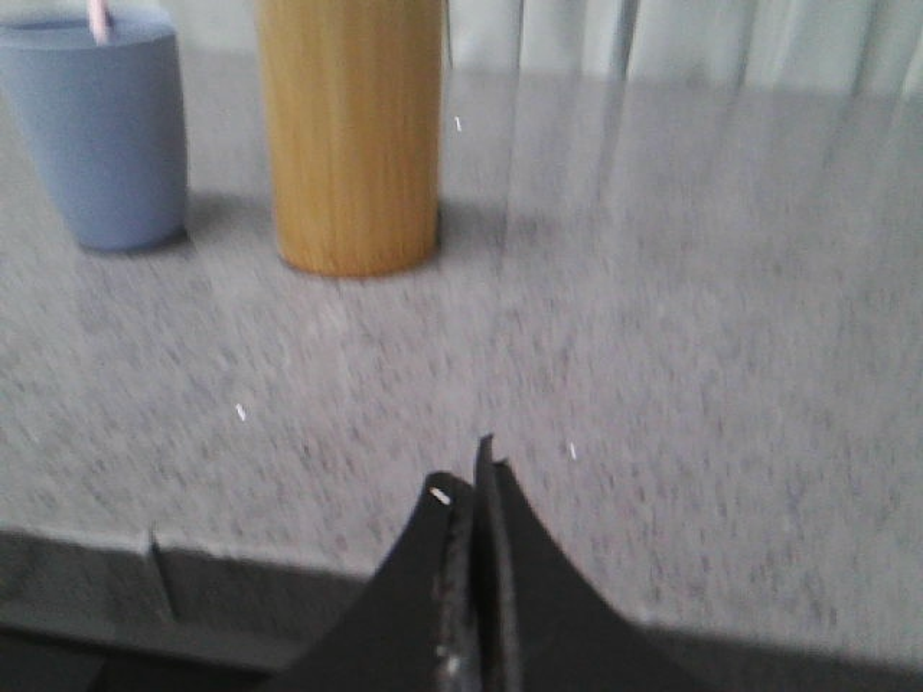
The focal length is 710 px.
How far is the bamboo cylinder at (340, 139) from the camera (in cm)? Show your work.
Physical span ≈ 7.4 cm
Edges: (268, 139), (439, 139)
Span in the image = 439 - 268 = 171 px
Depth = focal length * physical span / span in the image = 710 * 7.4 / 171 = 30.7 cm
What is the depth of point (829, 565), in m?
0.199
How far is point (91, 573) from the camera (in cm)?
20.6
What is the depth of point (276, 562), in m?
0.195
